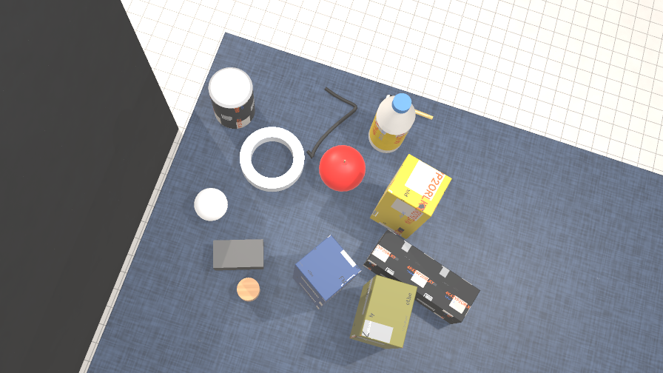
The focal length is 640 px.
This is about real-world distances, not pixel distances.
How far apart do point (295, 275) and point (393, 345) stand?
0.20m

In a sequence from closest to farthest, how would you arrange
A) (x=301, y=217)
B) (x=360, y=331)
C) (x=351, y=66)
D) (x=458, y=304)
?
(x=360, y=331) < (x=458, y=304) < (x=301, y=217) < (x=351, y=66)

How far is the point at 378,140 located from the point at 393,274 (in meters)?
0.24

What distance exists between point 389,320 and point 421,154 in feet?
1.19

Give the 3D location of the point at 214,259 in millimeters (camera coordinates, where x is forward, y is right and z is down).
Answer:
(1071, -196, 122)

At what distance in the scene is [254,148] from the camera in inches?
45.08

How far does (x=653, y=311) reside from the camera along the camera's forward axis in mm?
1140

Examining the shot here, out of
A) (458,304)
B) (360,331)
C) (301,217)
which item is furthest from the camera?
(301,217)

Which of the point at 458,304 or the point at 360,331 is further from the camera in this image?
the point at 458,304

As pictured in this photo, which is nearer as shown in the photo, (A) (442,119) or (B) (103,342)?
(B) (103,342)

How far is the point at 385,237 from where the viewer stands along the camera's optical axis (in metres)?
1.06

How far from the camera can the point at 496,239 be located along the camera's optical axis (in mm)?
1152

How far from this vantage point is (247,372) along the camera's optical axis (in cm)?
106.1

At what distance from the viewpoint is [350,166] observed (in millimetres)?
1087

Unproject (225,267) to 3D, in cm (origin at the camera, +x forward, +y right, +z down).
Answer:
(106.8, -17.8, 13.6)

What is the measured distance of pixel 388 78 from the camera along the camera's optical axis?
6.765 ft

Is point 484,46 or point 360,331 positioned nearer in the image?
point 360,331

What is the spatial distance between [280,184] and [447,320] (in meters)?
0.37

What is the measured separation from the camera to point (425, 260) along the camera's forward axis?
106.0 centimetres

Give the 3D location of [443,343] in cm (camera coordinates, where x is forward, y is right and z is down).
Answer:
(109.8, 19.3, 26.9)

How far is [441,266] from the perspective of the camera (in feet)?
3.48

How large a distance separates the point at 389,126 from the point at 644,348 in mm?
599

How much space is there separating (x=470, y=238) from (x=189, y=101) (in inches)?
45.20
